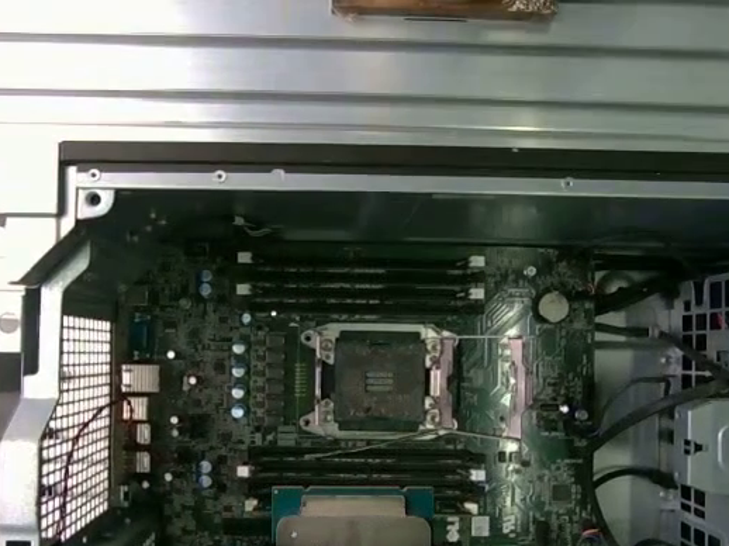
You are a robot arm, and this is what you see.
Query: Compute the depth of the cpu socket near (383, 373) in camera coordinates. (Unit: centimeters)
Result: ~36.6 centimeters
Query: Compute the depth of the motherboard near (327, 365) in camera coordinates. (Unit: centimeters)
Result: ~36.7 centimeters
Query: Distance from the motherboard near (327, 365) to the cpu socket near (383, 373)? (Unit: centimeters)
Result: ~3.7 centimeters
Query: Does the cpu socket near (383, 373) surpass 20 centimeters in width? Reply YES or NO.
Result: NO
